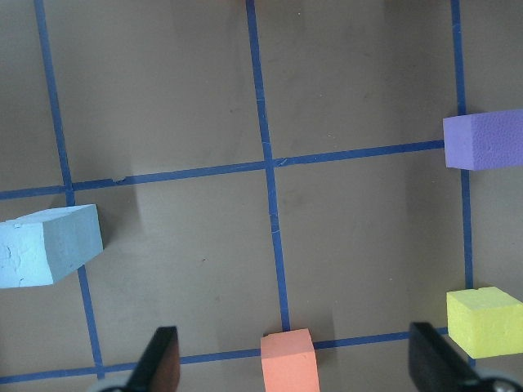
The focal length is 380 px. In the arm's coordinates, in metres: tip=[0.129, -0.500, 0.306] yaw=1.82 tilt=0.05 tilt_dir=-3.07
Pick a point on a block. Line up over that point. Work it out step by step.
Block: at (485, 316)
Going straight down, the gripper lands at: (271, 228)
Gap right in the picture ≈ 0.237 m
Gap up in the picture ≈ -0.099 m
Picture right, in the arm's axes = (cos(yaw), sin(yaw)) = (cos(1.82), sin(1.82)) = (-0.247, 0.969)
Picture up, in the arm's axes = (-sin(yaw), cos(yaw)) = (-0.969, -0.247)
Move = gap right · picture right + gap up · picture up = 0.237 · (-0.247, 0.969) + (-0.099) · (-0.969, -0.247) = (0.037, 0.254) m
Goal = tip + move = (0.129, -0.500) + (0.037, 0.254) = (0.166, -0.246) m
Length of the move = √(0.037² + 0.254²) = 0.257 m
Lined up already (within 0.02 m)? 0.257 ≥ 0.02, so no
